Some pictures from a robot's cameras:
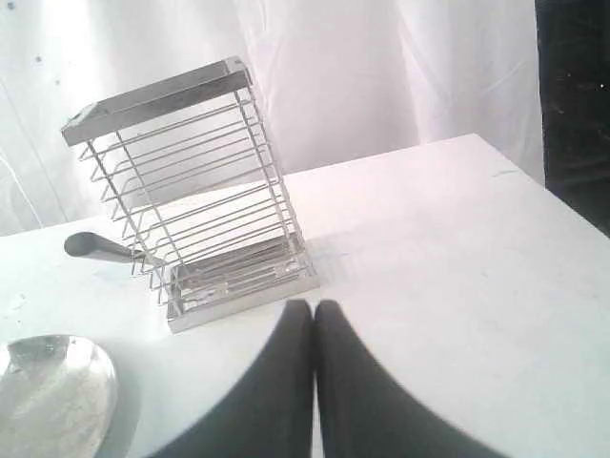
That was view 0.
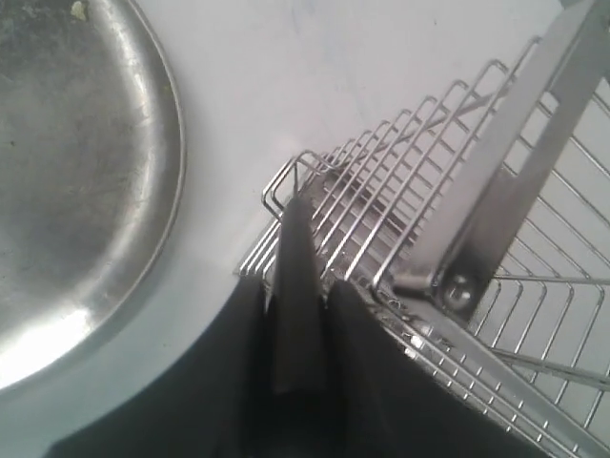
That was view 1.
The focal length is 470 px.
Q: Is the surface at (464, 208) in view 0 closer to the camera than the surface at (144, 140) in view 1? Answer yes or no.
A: no
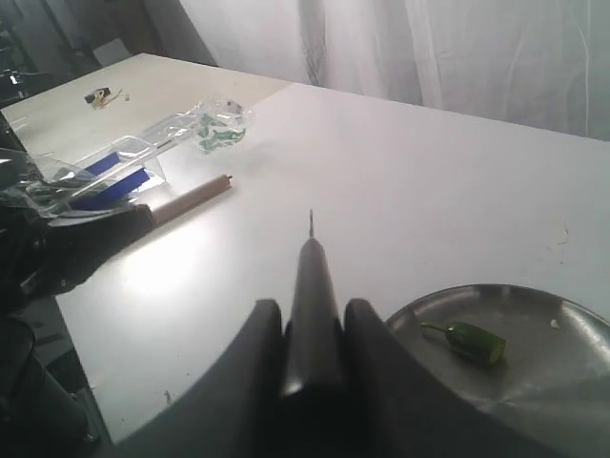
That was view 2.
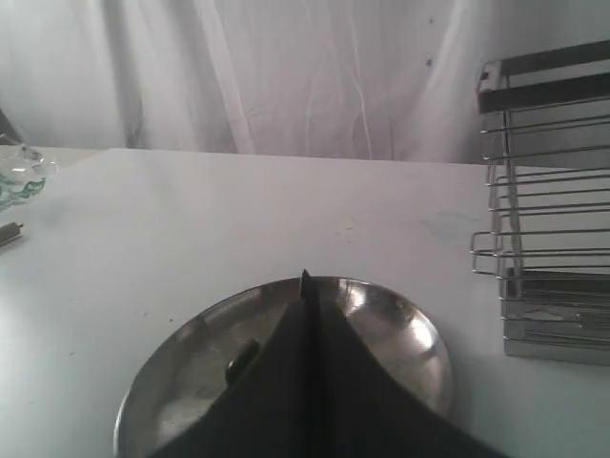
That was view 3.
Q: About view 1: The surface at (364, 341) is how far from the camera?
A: 8.4 centimeters
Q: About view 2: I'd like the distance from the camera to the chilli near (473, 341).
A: 45.9 centimeters
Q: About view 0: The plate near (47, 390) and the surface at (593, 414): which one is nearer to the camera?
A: the surface at (593, 414)
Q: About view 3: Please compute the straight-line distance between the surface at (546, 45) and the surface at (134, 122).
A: 113.4 centimeters
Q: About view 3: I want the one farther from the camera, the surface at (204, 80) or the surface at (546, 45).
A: the surface at (204, 80)
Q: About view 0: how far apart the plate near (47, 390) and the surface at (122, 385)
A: 6.7 centimeters
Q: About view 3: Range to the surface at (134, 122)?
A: 142.6 centimeters
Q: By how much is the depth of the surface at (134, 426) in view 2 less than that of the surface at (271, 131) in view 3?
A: 56.8 centimeters
